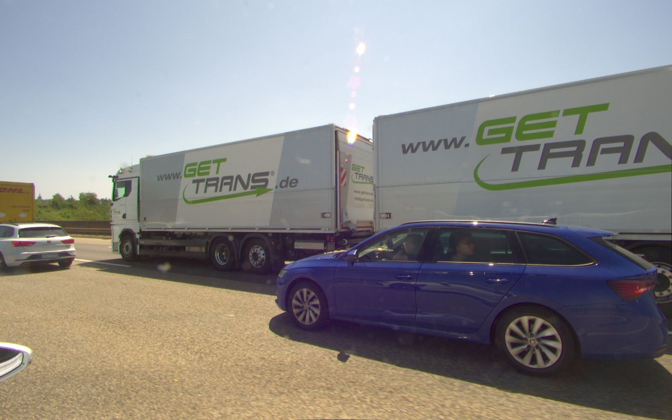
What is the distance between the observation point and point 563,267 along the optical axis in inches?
129

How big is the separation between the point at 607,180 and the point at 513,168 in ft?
4.52

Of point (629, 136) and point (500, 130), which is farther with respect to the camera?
point (500, 130)

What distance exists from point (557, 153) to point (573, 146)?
9.3 inches

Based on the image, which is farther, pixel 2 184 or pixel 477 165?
pixel 2 184

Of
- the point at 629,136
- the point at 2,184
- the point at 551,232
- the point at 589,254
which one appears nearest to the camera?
the point at 589,254

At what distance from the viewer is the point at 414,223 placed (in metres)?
4.47

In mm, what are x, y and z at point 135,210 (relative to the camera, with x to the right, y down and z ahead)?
(-7299, -199, 12520)

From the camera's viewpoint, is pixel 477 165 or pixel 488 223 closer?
pixel 488 223

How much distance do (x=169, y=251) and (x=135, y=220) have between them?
2306 millimetres

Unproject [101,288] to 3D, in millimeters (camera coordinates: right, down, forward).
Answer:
(-5205, 1534, 7609)

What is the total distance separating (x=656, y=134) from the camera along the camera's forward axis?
5.12m

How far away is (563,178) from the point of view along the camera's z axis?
5718 millimetres

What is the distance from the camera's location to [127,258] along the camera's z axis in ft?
41.7

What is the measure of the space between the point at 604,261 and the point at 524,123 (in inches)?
141

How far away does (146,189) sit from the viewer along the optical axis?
39.8ft

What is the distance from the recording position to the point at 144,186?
12.2m

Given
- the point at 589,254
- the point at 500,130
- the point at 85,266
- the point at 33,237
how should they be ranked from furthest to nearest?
the point at 85,266 → the point at 33,237 → the point at 500,130 → the point at 589,254

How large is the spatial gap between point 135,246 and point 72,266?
1.91 metres

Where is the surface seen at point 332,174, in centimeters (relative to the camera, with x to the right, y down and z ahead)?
(-10, -96, 822)

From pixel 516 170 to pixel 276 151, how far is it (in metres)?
5.66

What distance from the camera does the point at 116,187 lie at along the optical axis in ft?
43.4

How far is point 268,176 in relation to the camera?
9141 mm
